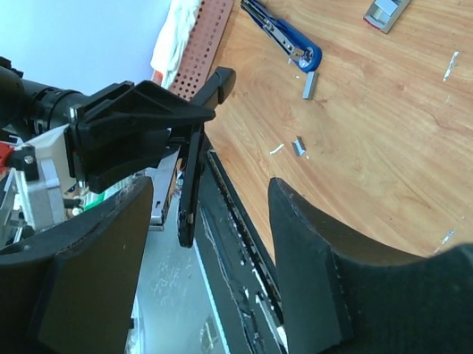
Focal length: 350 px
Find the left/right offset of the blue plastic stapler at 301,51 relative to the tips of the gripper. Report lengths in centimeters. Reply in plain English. The left/right displacement of the blue plastic stapler at 301,51 relative to the tool tip is 10.8cm to the right.
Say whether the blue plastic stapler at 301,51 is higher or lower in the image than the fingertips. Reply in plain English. In the image, the blue plastic stapler at 301,51 appears higher than the fingertips.
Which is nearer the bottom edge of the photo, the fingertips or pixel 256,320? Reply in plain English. Pixel 256,320 is nearer the bottom of the photo than the fingertips.
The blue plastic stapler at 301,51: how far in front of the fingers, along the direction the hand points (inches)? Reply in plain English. The blue plastic stapler at 301,51 lies ahead of the gripper tips, along the gripper axis, by 12.1in.
